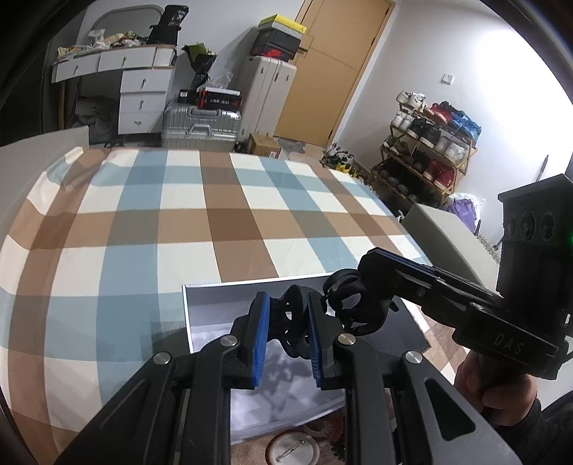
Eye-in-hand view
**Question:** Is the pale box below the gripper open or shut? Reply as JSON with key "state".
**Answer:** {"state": "open"}

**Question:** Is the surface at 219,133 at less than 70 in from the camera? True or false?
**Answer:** true

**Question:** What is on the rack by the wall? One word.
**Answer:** Shoes

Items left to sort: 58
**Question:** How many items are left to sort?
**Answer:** There are 58 items left to sort.

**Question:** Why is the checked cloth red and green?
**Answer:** The checked cloth is actually blue, brown and white.

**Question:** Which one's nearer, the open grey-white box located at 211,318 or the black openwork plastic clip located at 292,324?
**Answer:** black openwork plastic clip

